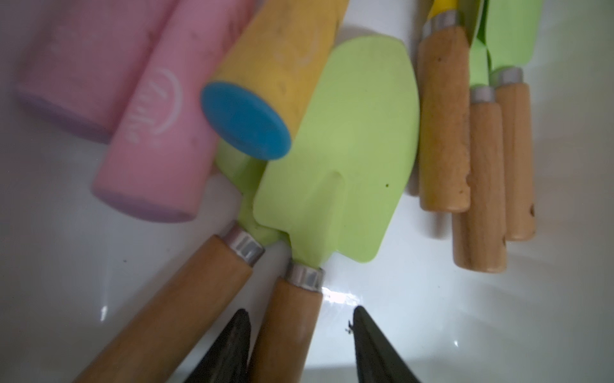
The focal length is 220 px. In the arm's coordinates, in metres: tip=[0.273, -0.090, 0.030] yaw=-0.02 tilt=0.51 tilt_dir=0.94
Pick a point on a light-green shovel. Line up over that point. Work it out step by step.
Light-green shovel: at (335, 159)
Where the gripper would land: (301, 317)
Offset right in the picture ≈ 0.012 m
Offset up in the picture ≈ 0.064 m
Picture right, in the arm's axes = (cos(yaw), sin(yaw)) = (cos(-0.02), sin(-0.02)) = (1.000, -0.020)
Picture up, in the arm's axes = (-sin(yaw), cos(yaw)) = (0.020, 1.000)
Move = offset right * picture right + offset up * picture up = 0.012 * (1.000, -0.020) + 0.064 * (0.020, 1.000) = (0.013, 0.064) m
New position = tip + move = (0.273, -0.090) + (0.013, 0.064) = (0.286, -0.026) m
Length of the move = sqrt(0.013^2 + 0.064^2) = 0.065 m
Lined up to begin with (within 0.02 m)? 0.065 >= 0.02, so no
